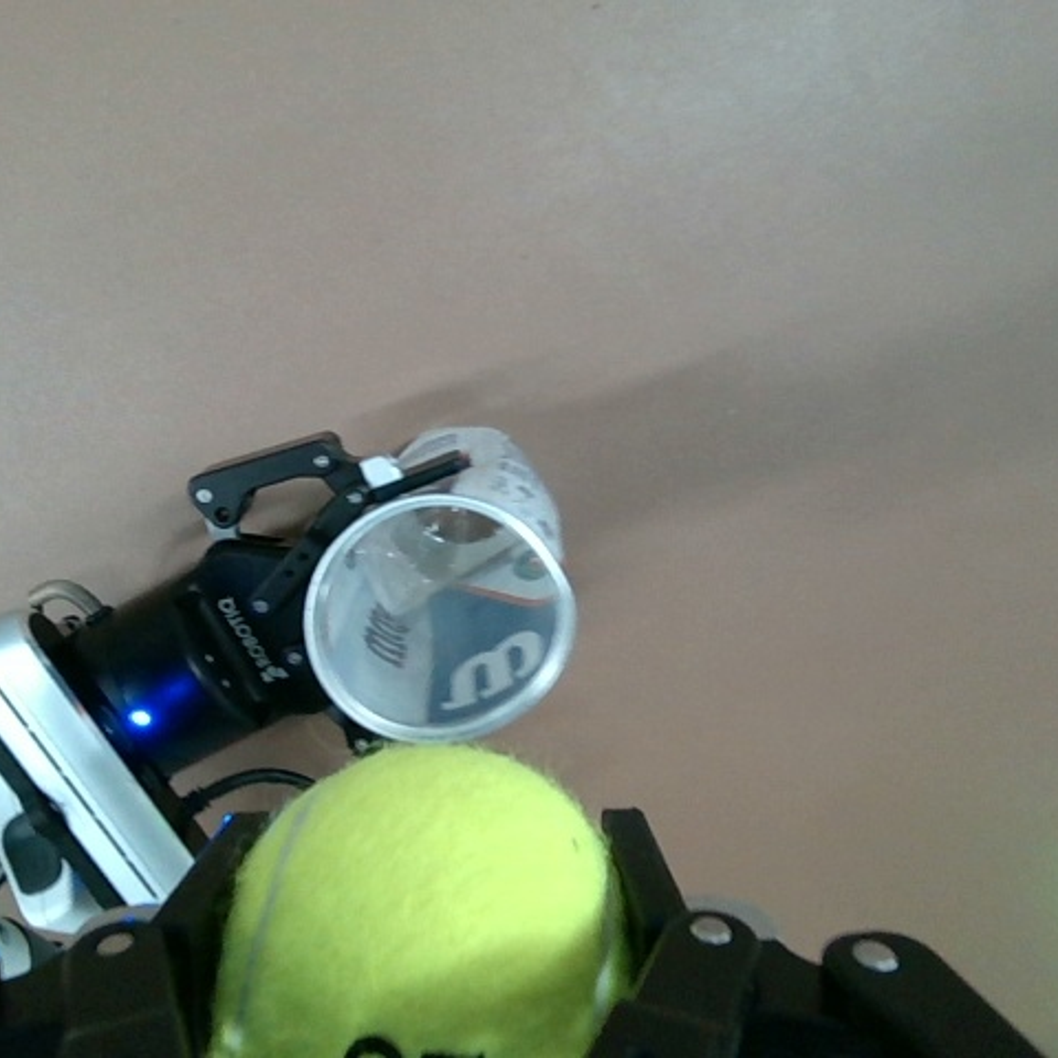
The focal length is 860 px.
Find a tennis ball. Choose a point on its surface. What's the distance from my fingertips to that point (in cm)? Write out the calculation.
Where the fingertips would meet: pixel (436, 843), depth ≈ 16.4 cm
Tennis ball: pixel (426, 913), depth ≈ 11.0 cm
Forward = object depth - fingertip depth = 11.0 - 16.4 = -5.4 cm
Right of the fingertips ≈ 0.2 cm
Down from the fingertips ≈ -1.0 cm
Straight-line distance = sqrt(forward^2 + right^2 + down^2) = sqrt((-5.4)^2 + 0.2^2 + (-1.0)^2) = 5.5 cm
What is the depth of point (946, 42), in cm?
39.5
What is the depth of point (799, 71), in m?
0.397
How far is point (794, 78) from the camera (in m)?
0.398
